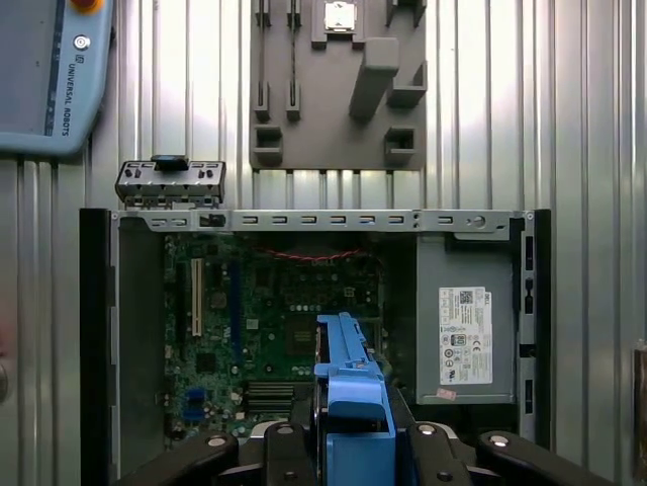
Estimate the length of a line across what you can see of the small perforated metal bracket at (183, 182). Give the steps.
Real size ≈ 9.1 cm
Edges: (115, 182), (222, 182)
Apparent size = 222 − 115 = 107 px
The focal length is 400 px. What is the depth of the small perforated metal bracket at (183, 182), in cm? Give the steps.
Distance = focal length × real size ÷ apparent size = 400 × 9.1 ÷ 107 = 34.0 cm
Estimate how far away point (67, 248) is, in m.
0.47
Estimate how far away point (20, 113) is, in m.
0.44
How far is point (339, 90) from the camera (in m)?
0.47
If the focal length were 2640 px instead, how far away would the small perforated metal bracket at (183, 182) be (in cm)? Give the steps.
Distance = focal length × real size ÷ apparent size = 2640 × 9.1 ÷ 107 = 224.5 cm
